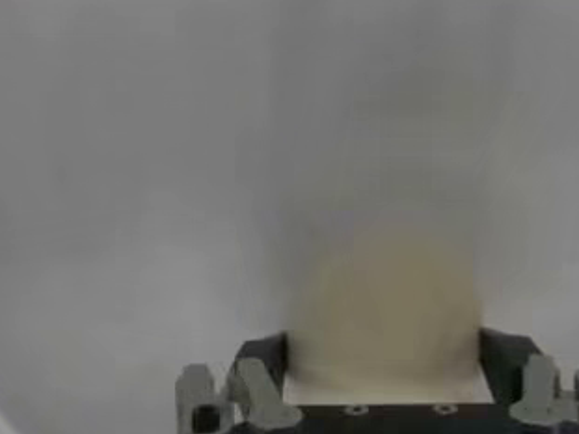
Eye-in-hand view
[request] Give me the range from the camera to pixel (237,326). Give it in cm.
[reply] 23.7 cm, roughly.
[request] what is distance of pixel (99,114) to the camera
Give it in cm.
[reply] I'd say 21.6 cm.
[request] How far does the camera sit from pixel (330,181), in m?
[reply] 0.234 m, roughly.
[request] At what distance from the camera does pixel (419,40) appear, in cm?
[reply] 23.1 cm from the camera.
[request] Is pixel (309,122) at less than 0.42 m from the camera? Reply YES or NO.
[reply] YES.
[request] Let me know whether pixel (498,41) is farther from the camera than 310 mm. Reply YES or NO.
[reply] NO.
